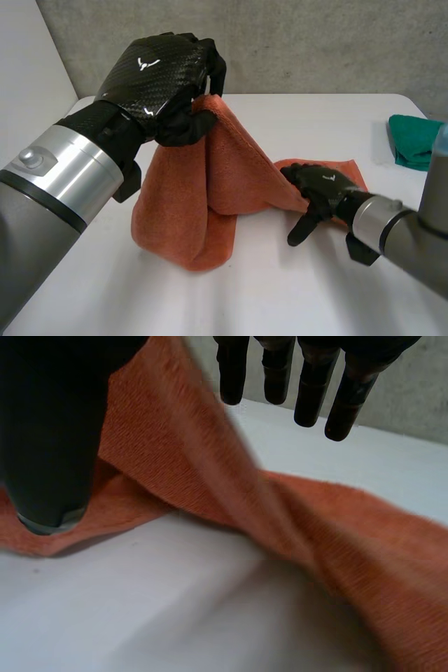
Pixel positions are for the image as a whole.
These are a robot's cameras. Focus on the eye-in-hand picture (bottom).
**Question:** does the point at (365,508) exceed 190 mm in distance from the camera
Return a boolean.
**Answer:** true

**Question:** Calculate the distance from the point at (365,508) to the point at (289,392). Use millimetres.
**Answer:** 516 mm

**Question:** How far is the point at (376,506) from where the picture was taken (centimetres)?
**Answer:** Maybe 30.1 cm.

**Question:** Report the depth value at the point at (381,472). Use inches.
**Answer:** 16.1 in, roughly.

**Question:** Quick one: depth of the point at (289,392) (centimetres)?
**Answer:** Roughly 72.3 cm.

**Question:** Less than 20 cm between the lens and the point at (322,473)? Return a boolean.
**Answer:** false

